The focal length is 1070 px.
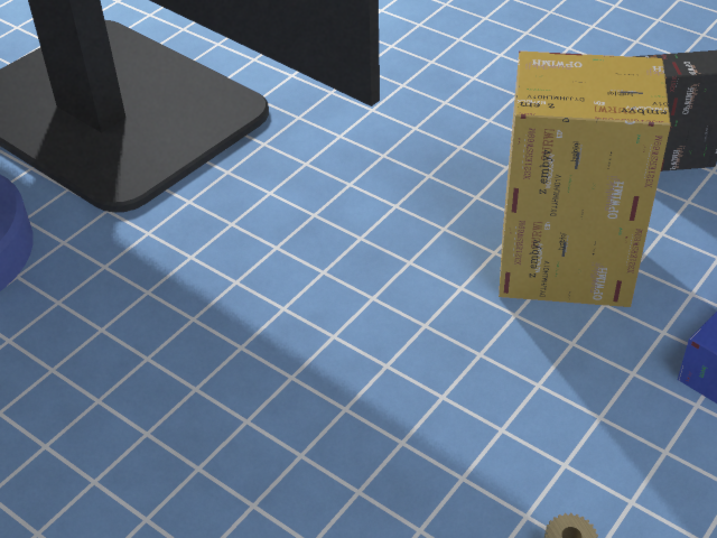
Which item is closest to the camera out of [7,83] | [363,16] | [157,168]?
[363,16]

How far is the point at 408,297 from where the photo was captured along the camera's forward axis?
0.708 metres

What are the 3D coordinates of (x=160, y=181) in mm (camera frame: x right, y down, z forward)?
(-145, -64, 785)

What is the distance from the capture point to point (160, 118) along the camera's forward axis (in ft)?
2.758

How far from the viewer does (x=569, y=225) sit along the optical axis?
65.4 cm

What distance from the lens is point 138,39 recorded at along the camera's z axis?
3.027ft

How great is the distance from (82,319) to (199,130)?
0.647 ft

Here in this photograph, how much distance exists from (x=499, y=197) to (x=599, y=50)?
21.4cm

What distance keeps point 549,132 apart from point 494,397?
6.34 inches

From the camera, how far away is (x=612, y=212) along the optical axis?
2.107ft

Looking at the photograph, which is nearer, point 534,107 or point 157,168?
point 534,107

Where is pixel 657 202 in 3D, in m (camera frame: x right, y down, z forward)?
(0.214, -0.048, 0.769)

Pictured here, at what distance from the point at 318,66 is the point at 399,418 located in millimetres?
217

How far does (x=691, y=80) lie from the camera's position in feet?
2.419

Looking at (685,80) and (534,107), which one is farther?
(685,80)

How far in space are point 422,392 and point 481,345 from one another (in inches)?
2.10

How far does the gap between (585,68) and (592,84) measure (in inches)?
0.64

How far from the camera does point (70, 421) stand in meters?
0.642

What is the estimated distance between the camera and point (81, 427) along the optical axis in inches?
25.14

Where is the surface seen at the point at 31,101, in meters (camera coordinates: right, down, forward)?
(-0.262, -0.134, 0.861)

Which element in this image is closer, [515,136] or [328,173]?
[515,136]

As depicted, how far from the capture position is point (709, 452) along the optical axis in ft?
2.014

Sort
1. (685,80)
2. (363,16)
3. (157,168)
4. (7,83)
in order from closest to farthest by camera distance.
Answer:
1. (363,16)
2. (685,80)
3. (157,168)
4. (7,83)
